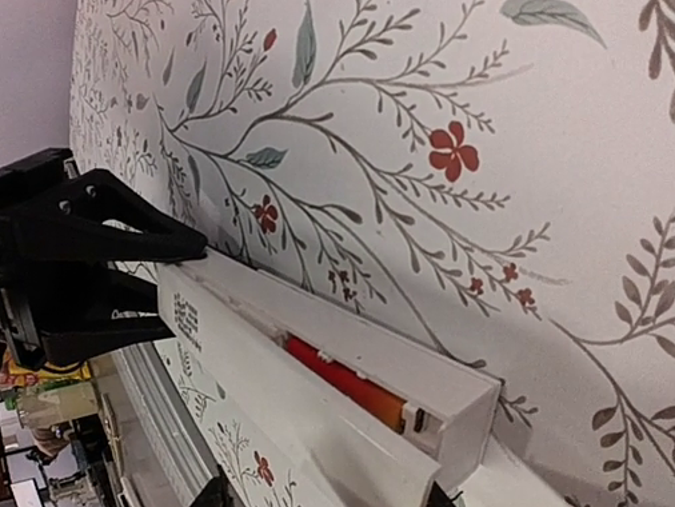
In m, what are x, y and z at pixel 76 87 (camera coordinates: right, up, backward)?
(-0.353, 0.229, -0.522)

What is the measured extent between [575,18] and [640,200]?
0.037m

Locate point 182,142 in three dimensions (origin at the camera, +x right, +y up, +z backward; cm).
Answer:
(-8.3, 6.0, -23.0)

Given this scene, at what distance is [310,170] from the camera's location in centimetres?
14.7

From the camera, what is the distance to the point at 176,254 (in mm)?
173

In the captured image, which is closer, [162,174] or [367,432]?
[367,432]

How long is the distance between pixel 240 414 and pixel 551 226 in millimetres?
187

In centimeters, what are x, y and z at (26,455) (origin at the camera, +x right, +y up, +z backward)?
(-243.1, -159.0, -274.1)

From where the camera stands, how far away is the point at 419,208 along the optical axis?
0.374ft

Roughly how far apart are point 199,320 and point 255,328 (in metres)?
0.033

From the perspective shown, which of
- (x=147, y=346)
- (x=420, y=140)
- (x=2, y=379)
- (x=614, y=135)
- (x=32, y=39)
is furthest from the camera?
(x=2, y=379)

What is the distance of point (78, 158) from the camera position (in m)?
0.552

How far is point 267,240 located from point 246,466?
0.447 feet

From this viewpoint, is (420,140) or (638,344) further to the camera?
(420,140)

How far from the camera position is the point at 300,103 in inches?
5.74

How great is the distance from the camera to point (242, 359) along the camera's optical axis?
130 millimetres

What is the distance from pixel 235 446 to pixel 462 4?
23.7 cm

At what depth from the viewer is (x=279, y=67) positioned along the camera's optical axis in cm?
15.2

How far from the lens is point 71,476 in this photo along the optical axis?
106.06 inches

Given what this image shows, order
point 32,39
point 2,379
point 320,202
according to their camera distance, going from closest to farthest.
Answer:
1. point 320,202
2. point 32,39
3. point 2,379

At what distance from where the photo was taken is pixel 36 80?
1.852ft

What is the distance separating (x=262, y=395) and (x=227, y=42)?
0.478 feet

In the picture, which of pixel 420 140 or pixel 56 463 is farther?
pixel 56 463
